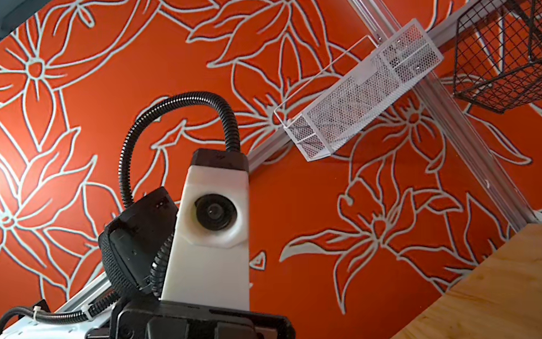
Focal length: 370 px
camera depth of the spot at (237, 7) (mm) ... 806
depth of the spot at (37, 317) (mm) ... 383
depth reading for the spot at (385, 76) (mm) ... 717
